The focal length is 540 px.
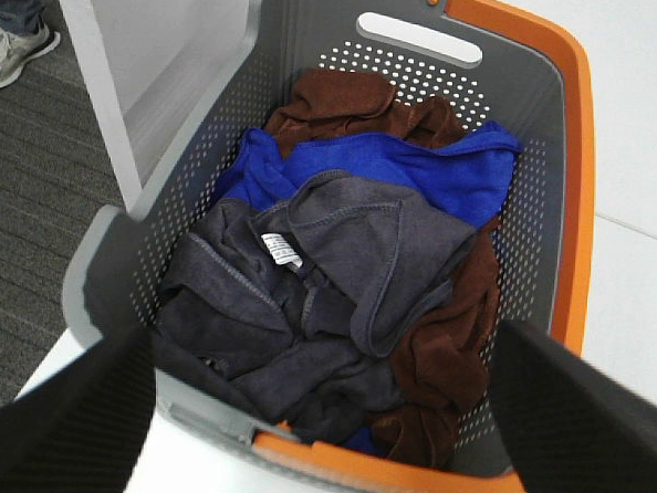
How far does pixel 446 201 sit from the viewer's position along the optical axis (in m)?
0.50

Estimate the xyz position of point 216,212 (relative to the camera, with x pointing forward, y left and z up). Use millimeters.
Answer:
(432, 89, 27)

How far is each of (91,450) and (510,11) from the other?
18.03 inches

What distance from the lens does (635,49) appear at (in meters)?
0.76

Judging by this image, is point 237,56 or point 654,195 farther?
point 654,195

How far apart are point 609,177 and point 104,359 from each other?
65.1 cm

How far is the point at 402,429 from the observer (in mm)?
374

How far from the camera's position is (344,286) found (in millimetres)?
402

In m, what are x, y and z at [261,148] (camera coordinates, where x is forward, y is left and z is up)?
(0.491, 0.061, 0.089)

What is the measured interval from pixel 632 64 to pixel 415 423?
62.1 cm

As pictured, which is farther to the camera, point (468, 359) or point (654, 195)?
point (654, 195)

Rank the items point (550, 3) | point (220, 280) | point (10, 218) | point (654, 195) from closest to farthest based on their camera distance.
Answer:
point (220, 280) < point (654, 195) < point (550, 3) < point (10, 218)

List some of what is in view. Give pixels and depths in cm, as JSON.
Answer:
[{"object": "small white tag", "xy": [281, 249], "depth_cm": 40.4}, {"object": "blue cloth", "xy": [435, 170], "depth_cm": 50.5}, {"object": "dark navy-grey towel", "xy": [324, 275], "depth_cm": 42.7}]

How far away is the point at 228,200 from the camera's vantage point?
0.44 meters

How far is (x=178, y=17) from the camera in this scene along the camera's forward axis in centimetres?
45.7

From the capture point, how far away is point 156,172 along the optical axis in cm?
36.0

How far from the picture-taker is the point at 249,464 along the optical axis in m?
0.43

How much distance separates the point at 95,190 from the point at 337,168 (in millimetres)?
1065
